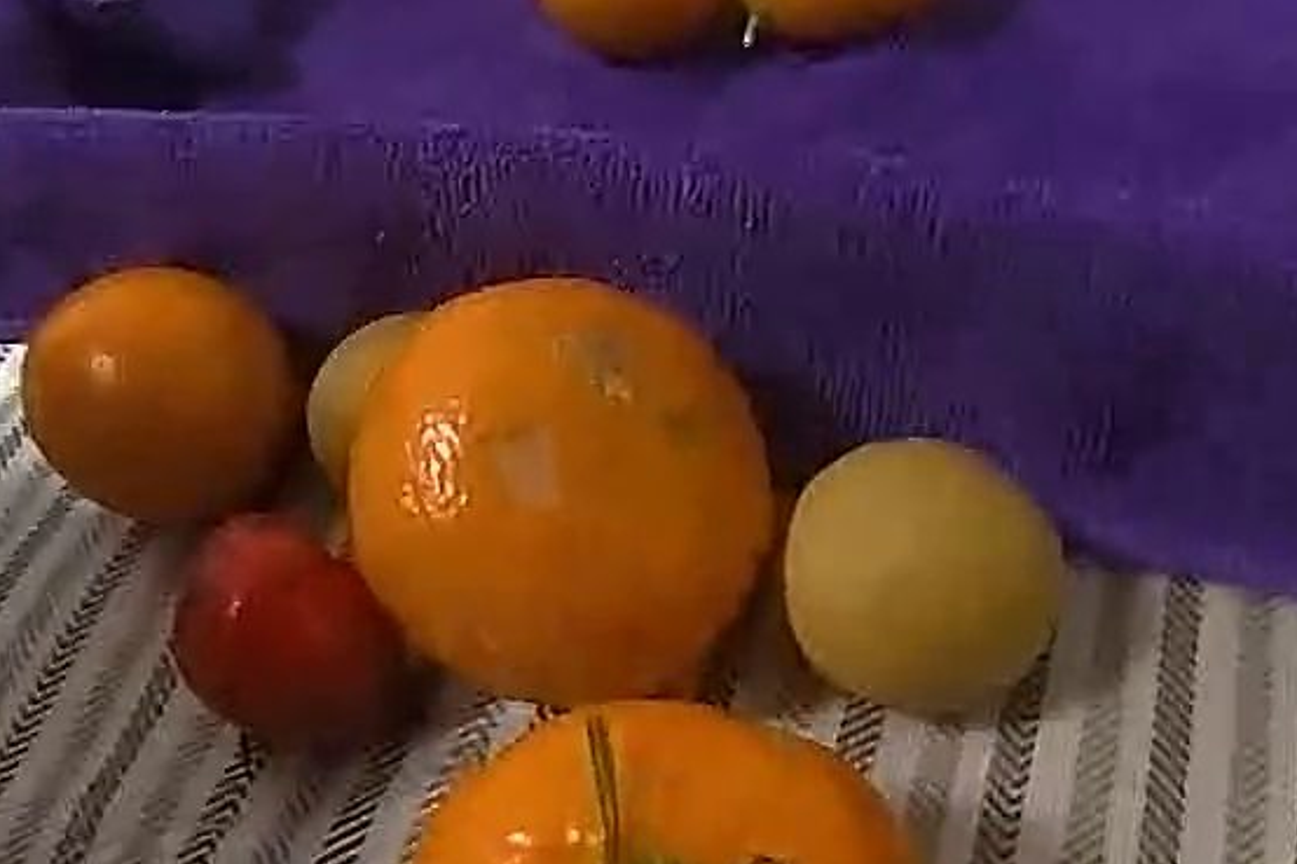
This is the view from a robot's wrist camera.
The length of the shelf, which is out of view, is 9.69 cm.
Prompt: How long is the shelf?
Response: The shelf is 9.69 cm long.

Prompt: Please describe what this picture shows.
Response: Several round orange, red and pale yellow objects that look like fruit sit on a striped cloth beside a purple fabric-like item.

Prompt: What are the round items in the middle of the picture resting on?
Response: They are resting on a cloth.

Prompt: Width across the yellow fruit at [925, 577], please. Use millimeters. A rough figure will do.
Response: around 28 mm

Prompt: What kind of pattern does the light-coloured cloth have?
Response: It has stripes, some of them dark with a woven zigzag look.

